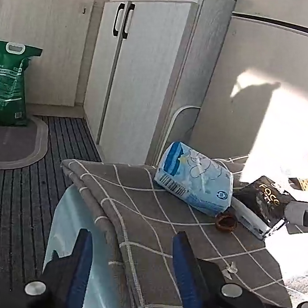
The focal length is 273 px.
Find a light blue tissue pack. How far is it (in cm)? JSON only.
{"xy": [194, 180], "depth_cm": 25.0}
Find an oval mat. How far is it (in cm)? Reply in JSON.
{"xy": [5, 143], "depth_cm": 110.1}
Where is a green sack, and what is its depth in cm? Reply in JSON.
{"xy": [3, 83], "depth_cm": 115.1}
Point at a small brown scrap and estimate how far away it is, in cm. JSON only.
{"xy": [226, 223], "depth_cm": 24.2}
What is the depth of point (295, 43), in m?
0.34
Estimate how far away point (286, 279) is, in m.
0.19
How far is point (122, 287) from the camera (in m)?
0.14
